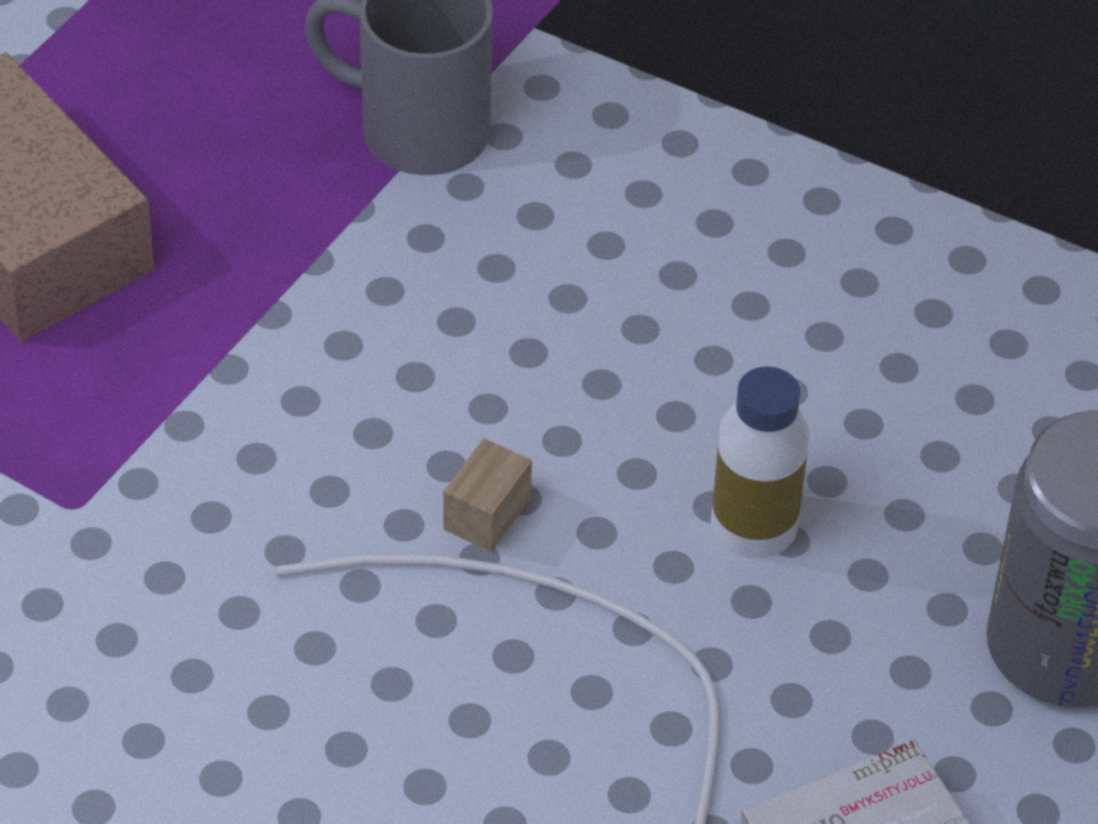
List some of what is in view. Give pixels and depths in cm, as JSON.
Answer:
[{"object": "box", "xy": [59, 212], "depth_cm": 180.1}]

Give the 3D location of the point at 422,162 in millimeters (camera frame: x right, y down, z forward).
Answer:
(-68, -134, 1893)

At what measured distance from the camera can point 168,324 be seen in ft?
6.00

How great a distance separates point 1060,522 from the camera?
158.9cm

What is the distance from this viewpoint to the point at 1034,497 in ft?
5.25

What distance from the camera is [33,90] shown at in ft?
6.09

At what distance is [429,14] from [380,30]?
29 millimetres

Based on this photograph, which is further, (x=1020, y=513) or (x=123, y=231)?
(x=123, y=231)

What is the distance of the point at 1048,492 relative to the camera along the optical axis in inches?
62.79

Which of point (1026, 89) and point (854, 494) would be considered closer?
point (854, 494)

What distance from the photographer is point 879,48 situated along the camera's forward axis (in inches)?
91.21

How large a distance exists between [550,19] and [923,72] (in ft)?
0.95

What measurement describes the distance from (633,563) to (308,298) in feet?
0.79

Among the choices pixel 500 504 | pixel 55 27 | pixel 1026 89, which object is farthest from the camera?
pixel 1026 89

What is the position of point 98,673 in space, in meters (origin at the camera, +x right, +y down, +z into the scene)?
(-0.217, 0.126, 1.690)

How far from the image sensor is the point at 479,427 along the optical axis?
1791mm

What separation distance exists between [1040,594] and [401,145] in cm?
46.1

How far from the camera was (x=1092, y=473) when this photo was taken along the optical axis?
5.256 ft
